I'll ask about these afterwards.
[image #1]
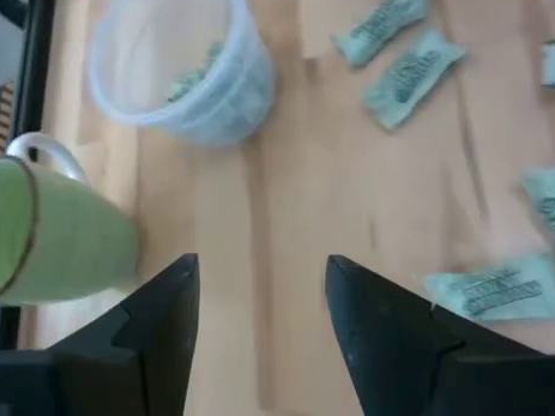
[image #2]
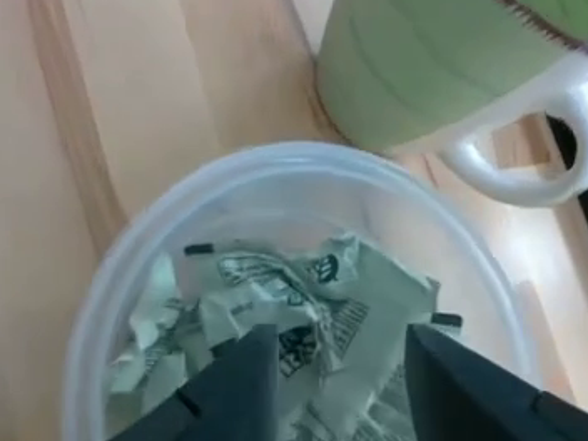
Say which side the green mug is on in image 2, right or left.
Right.

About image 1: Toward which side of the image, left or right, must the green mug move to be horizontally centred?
Right.

